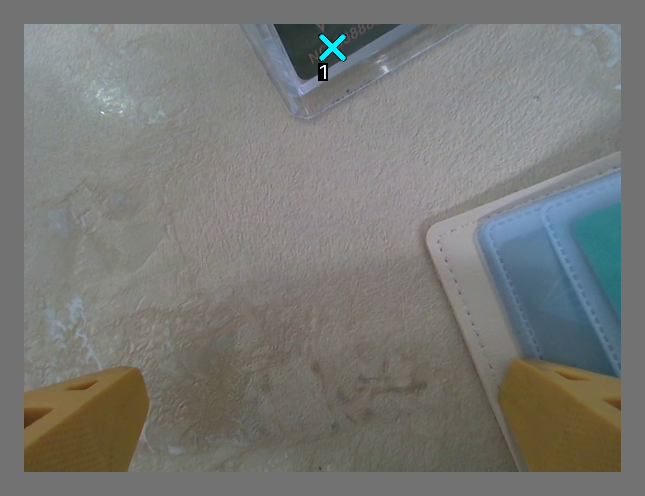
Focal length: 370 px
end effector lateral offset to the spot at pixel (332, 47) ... 0.2cm right
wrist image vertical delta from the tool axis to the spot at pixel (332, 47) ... 7.7cm up
